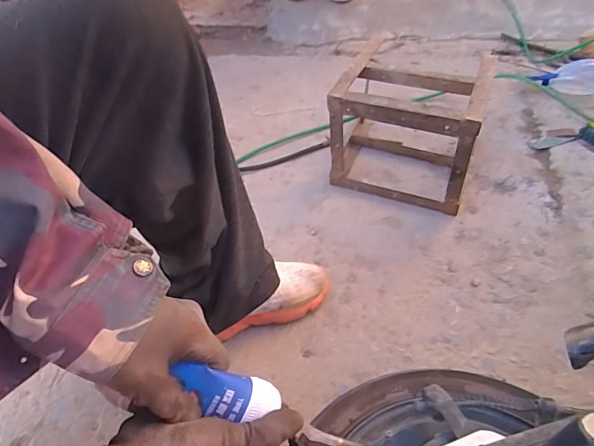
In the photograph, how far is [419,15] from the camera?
1.401 m

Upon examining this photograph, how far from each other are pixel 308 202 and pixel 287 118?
0.334 m

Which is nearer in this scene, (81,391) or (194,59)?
(194,59)

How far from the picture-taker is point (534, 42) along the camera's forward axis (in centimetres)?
131.8

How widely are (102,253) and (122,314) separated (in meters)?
0.054

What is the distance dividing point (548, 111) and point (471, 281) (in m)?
0.602

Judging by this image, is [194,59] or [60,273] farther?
[194,59]

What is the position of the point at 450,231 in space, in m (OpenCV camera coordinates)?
(0.301, 0.016, 0.818)

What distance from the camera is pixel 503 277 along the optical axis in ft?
2.410

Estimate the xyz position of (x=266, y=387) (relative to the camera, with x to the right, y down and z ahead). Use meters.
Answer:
(-0.027, 0.147, 0.371)

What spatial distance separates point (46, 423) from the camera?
60.8cm

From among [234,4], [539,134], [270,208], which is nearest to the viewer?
[270,208]

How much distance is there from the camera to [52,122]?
0.338 m

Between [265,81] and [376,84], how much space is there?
1.636ft

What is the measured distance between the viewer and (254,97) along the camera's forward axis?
1.238 m

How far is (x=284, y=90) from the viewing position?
124.5 cm

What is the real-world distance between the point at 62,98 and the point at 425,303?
60.2 cm

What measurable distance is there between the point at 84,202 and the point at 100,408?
0.424m

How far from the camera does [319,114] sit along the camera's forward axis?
1.124 m

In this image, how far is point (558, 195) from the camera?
33.90 inches

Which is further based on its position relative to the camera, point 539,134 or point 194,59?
point 539,134

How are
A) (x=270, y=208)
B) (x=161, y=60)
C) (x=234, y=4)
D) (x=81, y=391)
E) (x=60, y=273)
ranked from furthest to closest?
(x=234, y=4)
(x=270, y=208)
(x=81, y=391)
(x=161, y=60)
(x=60, y=273)

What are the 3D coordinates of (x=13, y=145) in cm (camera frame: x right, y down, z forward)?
(-19.6, -5.4, 29.3)
